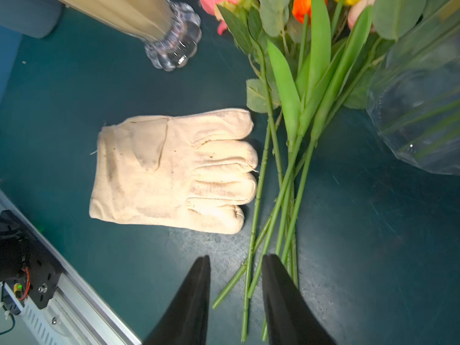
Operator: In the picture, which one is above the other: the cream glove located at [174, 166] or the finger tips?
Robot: the cream glove located at [174, 166]
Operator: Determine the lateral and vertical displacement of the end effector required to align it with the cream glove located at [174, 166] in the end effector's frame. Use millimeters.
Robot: left 79 millimeters; down 46 millimeters
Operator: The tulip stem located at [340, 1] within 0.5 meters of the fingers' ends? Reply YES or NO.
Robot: YES
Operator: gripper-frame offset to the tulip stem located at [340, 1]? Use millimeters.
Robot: right 101 millimeters; up 124 millimeters; forward 168 millimeters
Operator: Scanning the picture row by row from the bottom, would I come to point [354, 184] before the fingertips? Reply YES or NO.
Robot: NO
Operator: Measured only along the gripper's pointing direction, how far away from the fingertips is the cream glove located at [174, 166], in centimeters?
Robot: roughly 17.3 centimeters
